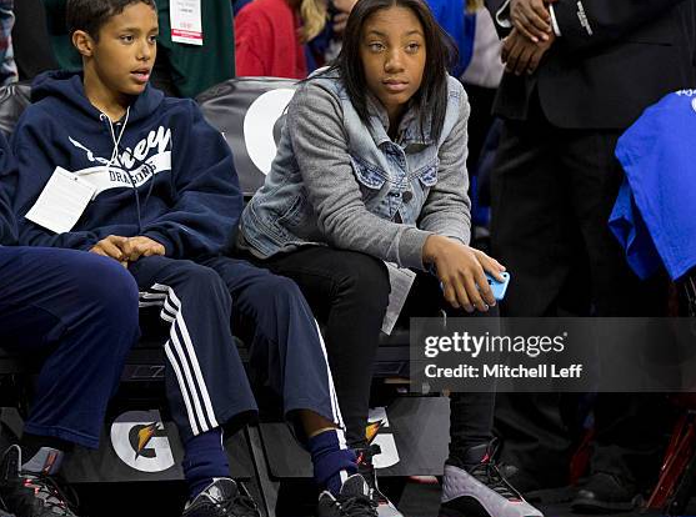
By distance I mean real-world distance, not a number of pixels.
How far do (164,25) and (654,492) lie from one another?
206cm

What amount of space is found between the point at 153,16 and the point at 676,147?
142 centimetres

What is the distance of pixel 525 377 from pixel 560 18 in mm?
1072

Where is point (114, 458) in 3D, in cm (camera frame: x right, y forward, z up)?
(-52, 628, -45)

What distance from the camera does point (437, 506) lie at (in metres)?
7.60

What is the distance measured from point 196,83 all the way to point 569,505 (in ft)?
5.85

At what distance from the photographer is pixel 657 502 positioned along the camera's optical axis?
7.37 meters

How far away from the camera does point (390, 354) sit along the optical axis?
648 cm

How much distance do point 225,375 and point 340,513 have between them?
38 cm

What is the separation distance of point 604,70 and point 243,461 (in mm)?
1794

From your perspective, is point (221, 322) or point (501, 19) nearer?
point (221, 322)

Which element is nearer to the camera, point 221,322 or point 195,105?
point 221,322

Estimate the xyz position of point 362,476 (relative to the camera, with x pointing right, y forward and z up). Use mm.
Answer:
(32, 5941, -463)

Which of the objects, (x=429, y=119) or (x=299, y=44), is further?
(x=299, y=44)

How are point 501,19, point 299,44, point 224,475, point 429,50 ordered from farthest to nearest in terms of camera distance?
1. point 299,44
2. point 501,19
3. point 429,50
4. point 224,475

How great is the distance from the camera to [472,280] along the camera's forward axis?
6059mm

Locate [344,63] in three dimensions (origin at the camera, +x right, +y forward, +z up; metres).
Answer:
(-0.01, 6.68, 0.47)

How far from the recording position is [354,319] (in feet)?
19.9

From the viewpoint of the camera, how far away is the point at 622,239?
7.46m

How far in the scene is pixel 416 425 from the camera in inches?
267

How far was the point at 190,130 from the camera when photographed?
6945 millimetres

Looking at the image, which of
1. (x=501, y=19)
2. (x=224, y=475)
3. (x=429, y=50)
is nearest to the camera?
(x=224, y=475)

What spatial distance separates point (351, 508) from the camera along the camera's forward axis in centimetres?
565
